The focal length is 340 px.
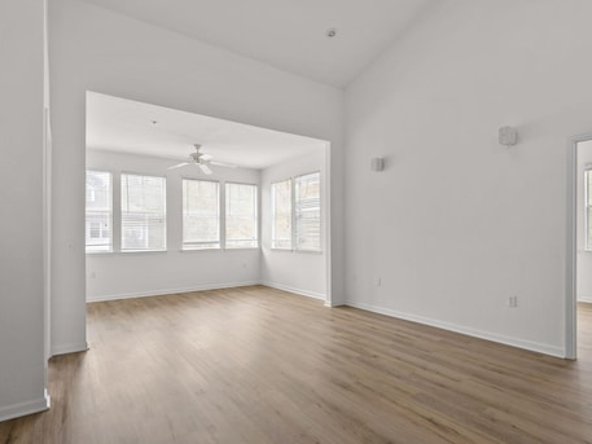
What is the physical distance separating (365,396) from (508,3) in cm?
423

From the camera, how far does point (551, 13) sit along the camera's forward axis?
335cm

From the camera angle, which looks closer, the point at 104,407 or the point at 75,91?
the point at 104,407

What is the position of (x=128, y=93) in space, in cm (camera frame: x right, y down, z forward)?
(-178, -136, 370)

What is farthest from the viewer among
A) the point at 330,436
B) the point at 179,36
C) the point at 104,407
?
the point at 179,36

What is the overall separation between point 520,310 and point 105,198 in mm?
6600

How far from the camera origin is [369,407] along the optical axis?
2.25 meters

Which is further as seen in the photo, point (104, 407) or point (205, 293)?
point (205, 293)

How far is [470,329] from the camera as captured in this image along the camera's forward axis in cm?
385

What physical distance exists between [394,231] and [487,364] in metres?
2.15

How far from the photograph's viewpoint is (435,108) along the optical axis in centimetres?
430

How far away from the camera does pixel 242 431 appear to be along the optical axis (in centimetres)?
198

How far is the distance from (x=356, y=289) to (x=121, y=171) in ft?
15.7

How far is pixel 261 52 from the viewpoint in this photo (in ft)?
14.9

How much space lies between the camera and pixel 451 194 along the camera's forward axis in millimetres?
4097

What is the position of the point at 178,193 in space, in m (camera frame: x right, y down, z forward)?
(-2.39, -0.57, 6.98)

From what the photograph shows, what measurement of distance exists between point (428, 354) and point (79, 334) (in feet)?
11.6

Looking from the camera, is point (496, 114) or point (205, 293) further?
point (205, 293)

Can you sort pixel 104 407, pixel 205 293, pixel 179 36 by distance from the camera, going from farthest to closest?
1. pixel 205 293
2. pixel 179 36
3. pixel 104 407

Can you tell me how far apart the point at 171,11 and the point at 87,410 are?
3.87 meters

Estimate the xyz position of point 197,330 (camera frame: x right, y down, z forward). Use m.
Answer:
(-1.20, 1.34, 4.13)

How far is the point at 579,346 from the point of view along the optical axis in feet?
11.2

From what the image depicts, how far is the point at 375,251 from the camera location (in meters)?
5.05
